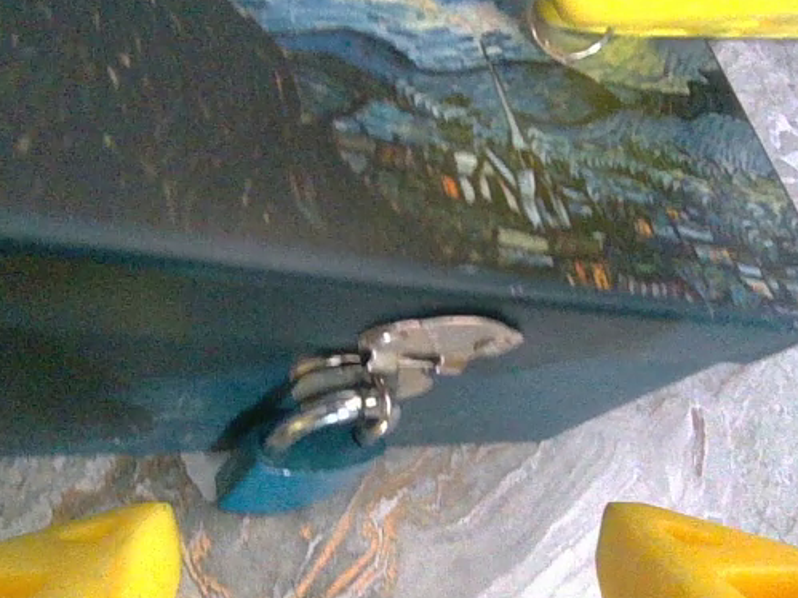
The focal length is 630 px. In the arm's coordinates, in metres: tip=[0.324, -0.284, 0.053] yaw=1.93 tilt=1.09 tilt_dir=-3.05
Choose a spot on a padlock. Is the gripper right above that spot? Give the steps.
Padlock: at (288, 475)
Spot straight below the gripper: (302, 578)
Gap right in the image ≈ -0.012 m
Gap up in the image ≈ 0.012 m
Image right, in the arm's axes = (cos(yaw), sin(yaw)) = (cos(1.93), sin(1.93)) = (-0.352, 0.936)
Image up, in the arm's axes = (-sin(yaw), cos(yaw)) = (-0.936, -0.352)
Move = gap right × image right + gap up × image up = -0.012 × (-0.352, 0.936) + 0.012 × (-0.936, -0.352) = (-0.007, -0.015) m
Goal = tip + move = (0.324, -0.284) + (-0.007, -0.015) = (0.317, -0.299) m
Length of the move = √((-0.007)² + (-0.015)²) = 0.017 m
Lined up (within 0.02 m)? 0.017 < 0.02, so yes
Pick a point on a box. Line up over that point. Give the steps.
Box: at (51, 334)
Spot straight below the gripper: (302, 578)
Gap right in the image ≈ -0.049 m
Gap up in the image ≈ 0.012 m
Image right, in the arm's axes = (cos(yaw), sin(yaw)) = (cos(1.93), sin(1.93)) = (-0.352, 0.936)
Image up, in the arm's axes = (-sin(yaw), cos(yaw)) = (-0.936, -0.352)
Move = gap right × image right + gap up × image up = -0.049 × (-0.352, 0.936) + 0.012 × (-0.936, -0.352) = (0.006, -0.050) m
Goal = tip + move = (0.324, -0.284) + (0.006, -0.050) = (0.330, -0.334) m
Length of the move = √(0.006² + (-0.050)²) = 0.050 m
Lined up already (within 0.02 m)? 0.050 ≥ 0.02, so no
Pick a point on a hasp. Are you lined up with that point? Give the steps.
Hasp: at (438, 342)
Spot straight below the gripper: (302, 578)
Gap right in the image ≈ -0.006 m (measured in the arm's xy plane; from this camera angle, the point appears right of the landing spot)
Gap up in the image ≈ 0.017 m
Image right, in the arm's axes = (cos(yaw), sin(yaw)) = (cos(1.93), sin(1.93)) = (-0.352, 0.936)
Image up, in the arm's axes = (-sin(yaw), cos(yaw)) = (-0.936, -0.352)
Move = gap right × image right + gap up × image up = -0.006 × (-0.352, 0.936) + 0.017 × (-0.936, -0.352) = (-0.014, -0.012) m
Goal = tip + move = (0.324, -0.284) + (-0.014, -0.012) = (0.310, -0.296) m
Length of the move = √((-0.014)² + (-0.012)²) = 0.018 m
Lined up (within 0.02 m)? 0.018 < 0.02, so yes
